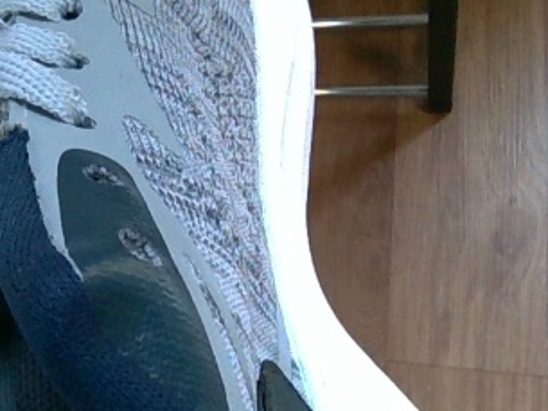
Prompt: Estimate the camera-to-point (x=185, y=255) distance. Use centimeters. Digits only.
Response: 8.5

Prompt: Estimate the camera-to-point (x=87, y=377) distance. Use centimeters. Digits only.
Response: 6.6

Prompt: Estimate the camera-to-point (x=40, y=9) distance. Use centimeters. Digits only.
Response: 10.7

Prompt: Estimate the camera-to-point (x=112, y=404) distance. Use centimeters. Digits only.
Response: 6.6

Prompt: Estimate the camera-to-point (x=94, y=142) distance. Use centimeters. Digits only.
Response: 8.9

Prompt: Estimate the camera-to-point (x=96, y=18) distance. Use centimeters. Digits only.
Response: 11.1

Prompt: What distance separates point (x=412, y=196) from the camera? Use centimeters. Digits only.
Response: 55.9

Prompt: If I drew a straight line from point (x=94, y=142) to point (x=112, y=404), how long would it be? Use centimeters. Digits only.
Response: 3.6

